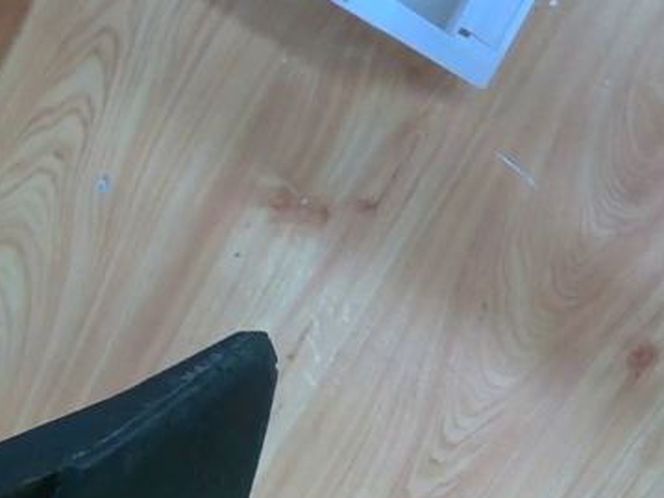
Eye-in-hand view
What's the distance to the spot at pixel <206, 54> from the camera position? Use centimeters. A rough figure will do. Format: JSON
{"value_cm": 35}
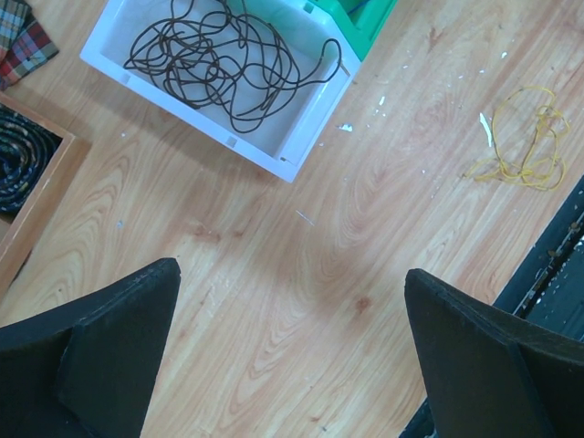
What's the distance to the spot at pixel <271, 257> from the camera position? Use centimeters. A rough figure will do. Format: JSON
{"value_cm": 38}
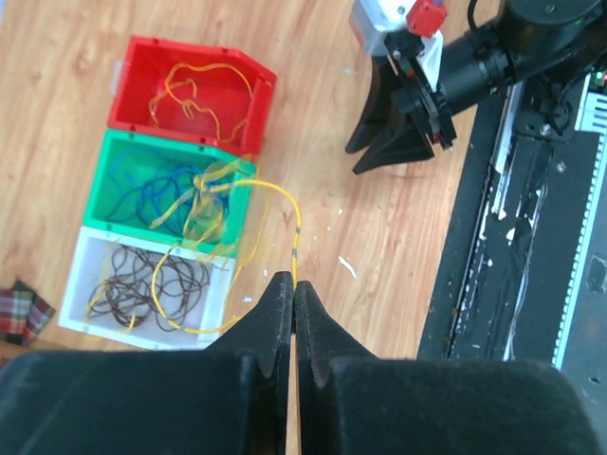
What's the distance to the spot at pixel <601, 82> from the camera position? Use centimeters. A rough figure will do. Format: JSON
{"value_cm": 52}
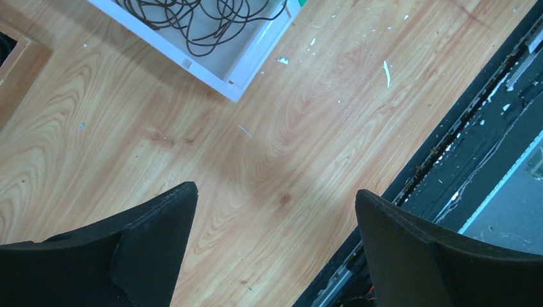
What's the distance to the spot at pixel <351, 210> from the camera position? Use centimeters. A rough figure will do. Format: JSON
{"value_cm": 39}
